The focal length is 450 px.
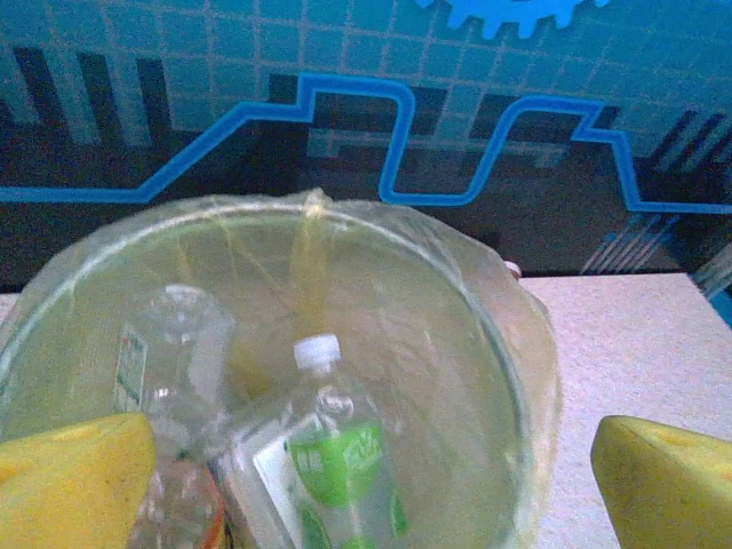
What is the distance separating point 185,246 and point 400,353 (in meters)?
0.176

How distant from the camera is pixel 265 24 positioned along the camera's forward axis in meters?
0.362

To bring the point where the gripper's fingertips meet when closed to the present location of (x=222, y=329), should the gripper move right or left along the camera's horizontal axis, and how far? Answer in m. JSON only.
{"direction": "left", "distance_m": 0.091}

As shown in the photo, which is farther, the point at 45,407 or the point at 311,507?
the point at 311,507

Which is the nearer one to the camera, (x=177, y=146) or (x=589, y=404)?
(x=177, y=146)

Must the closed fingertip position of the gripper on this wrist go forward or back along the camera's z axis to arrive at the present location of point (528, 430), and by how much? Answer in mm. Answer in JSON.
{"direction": "forward", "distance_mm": 130}

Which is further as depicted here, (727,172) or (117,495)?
(727,172)

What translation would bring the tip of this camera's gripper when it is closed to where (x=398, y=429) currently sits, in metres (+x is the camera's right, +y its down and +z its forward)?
(0.024, 0.088, 0.256)

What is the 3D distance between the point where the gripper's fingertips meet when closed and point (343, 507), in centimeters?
20.3

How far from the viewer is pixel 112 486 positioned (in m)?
0.080

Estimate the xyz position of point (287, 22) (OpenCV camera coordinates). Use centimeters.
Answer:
(-6.5, -20.8, 36.5)

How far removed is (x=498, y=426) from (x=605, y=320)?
1.737 ft

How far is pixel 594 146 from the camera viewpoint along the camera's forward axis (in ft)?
1.754

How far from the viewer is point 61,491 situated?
2.65 inches

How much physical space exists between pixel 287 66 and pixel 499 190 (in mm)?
301

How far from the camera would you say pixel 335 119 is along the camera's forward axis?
44.1 cm

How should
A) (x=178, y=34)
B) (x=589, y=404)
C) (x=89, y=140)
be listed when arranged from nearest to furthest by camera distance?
(x=178, y=34) → (x=89, y=140) → (x=589, y=404)

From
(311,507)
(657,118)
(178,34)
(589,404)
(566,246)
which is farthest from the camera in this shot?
(566,246)

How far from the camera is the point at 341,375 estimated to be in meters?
0.309

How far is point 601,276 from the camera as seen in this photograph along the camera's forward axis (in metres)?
0.752

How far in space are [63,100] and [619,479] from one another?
18.21 inches

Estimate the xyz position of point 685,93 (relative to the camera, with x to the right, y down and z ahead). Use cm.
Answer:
(36.0, -20.4, 49.6)

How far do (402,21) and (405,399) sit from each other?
0.322 meters

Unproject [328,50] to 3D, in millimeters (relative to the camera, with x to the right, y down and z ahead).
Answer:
(-33, -196, 389)

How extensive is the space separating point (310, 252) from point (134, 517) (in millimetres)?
242

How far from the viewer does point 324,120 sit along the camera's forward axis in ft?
1.443

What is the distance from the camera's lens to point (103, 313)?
252mm
